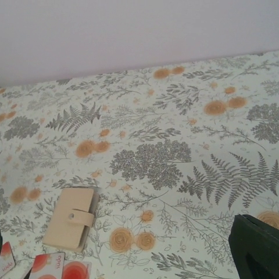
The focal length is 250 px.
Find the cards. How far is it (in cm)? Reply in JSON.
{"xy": [51, 264], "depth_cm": 40.7}
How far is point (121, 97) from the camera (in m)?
0.613
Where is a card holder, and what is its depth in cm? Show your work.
Pixel: (71, 225)
Edge pixels: (61, 248), (84, 187)
Span in the image = sqrt((84 - 61)^2 + (248 - 187)^2) = 65 px
True span: about 10.9 cm
Depth = focal length * true span / span in the image = 250 * 10.9 / 65 = 41.9 cm
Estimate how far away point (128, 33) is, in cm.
59.1
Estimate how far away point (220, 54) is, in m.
0.570
